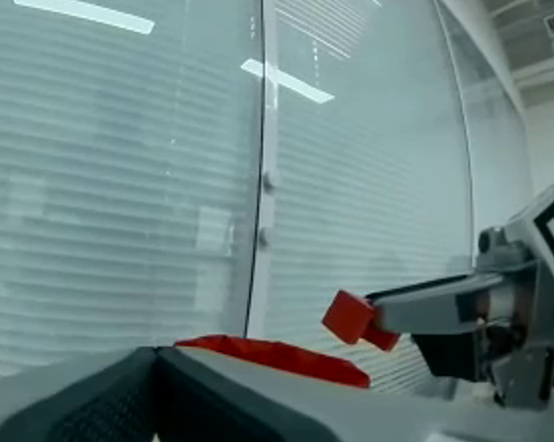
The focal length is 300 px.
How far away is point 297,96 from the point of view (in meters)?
0.602

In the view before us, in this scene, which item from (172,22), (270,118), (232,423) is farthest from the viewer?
(270,118)

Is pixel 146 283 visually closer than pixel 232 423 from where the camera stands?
No

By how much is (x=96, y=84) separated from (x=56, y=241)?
0.235 metres

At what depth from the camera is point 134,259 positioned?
38.0 cm

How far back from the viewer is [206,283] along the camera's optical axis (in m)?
0.454

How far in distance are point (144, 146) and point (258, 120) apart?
0.222 meters

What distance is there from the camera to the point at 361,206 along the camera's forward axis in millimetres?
719

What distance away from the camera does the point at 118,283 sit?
364mm

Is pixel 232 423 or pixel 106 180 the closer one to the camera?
pixel 232 423

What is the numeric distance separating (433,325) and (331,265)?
1.416 feet

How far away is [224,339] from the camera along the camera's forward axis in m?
0.341

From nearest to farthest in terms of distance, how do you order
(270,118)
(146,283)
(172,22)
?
(146,283)
(172,22)
(270,118)

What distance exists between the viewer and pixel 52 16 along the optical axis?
29.9 cm

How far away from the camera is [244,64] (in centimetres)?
52.3

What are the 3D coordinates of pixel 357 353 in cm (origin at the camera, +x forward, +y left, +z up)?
(71.1, -20.0, -30.5)

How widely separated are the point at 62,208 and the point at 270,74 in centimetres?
44.3

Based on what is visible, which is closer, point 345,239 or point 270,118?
point 270,118

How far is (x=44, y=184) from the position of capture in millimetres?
300

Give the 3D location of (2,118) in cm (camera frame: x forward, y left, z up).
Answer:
(26.1, 33.7, 13.6)

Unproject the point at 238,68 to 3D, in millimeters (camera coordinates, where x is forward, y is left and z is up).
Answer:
(513, 57, 277)

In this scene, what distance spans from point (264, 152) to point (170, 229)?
21.8 cm

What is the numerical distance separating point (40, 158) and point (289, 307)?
48.5 centimetres
